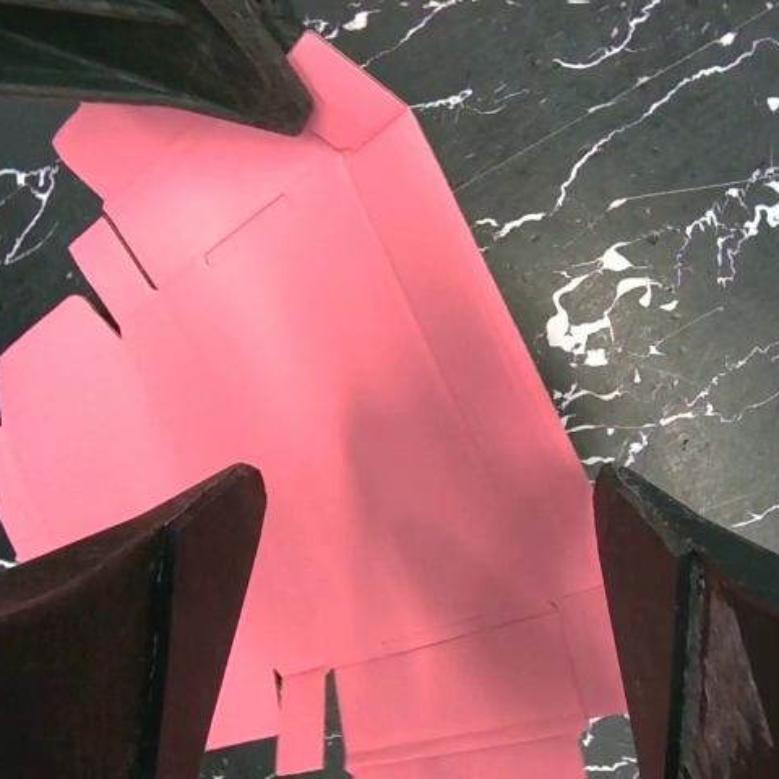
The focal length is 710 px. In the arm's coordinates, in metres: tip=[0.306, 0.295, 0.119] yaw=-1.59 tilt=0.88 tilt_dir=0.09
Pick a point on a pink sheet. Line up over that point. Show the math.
Pink sheet: at (318, 357)
Going straight down, the gripper lands at: (443, 464)
Offset right in the image ≈ -0.035 m
Offset up in the image ≈ 0.028 m
Image right, in the arm's axes = (cos(yaw), sin(yaw)) = (cos(-1.59), sin(-1.59)) = (-0.019, -1.000)
Image up, in the arm's axes = (-sin(yaw), cos(yaw)) = (1.000, -0.019)
Move = offset right × image right + offset up × image up = -0.035 × (-0.019, -1.000) + 0.028 × (1.000, -0.019) = (0.029, 0.034) m
Target = tip + move = (0.306, 0.295) + (0.029, 0.034) = (0.335, 0.329) m
Distance to move = √(0.029² + 0.034²) = 0.045 m
Already lined up (within 0.02 m)? 0.045 ≥ 0.02, so no
